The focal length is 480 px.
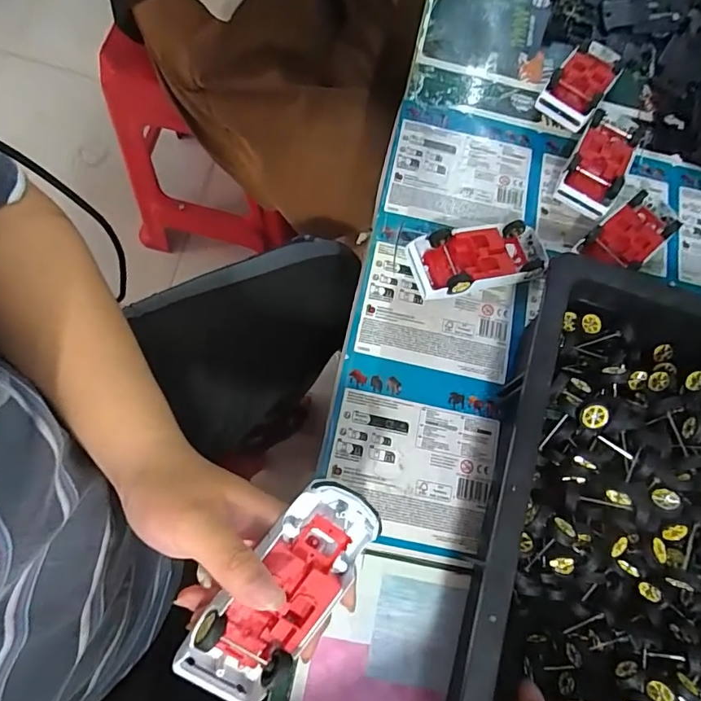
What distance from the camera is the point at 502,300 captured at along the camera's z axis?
1.418 feet

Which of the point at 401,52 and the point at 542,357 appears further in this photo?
the point at 401,52

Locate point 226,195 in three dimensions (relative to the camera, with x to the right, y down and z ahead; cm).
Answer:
(-33.8, -42.3, 133.8)

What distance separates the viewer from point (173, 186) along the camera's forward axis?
1329 millimetres

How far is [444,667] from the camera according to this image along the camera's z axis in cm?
33.4

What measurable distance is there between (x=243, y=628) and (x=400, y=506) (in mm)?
147

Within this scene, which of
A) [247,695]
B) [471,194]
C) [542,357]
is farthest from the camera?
[471,194]

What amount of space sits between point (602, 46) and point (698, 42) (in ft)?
0.377

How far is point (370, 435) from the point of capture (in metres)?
0.385

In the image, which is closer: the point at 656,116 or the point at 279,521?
the point at 279,521

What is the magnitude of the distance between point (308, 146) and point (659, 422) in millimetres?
569

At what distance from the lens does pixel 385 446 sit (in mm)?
383

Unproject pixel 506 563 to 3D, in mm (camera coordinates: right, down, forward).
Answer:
(94, 128, 277)

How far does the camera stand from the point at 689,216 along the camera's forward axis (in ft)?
1.566

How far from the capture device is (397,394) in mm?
398

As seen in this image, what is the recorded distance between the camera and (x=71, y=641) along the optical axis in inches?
11.19

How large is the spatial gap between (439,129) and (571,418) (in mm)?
324

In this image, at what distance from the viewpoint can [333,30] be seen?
683mm

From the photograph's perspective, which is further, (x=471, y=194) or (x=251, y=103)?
(x=251, y=103)

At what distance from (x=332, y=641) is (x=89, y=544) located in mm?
179

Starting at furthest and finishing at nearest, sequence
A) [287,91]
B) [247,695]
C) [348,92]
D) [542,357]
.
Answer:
[348,92] → [287,91] → [542,357] → [247,695]

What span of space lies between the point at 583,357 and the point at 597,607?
0.187m

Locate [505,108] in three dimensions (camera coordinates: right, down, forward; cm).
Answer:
(16.3, -25.2, 50.2)
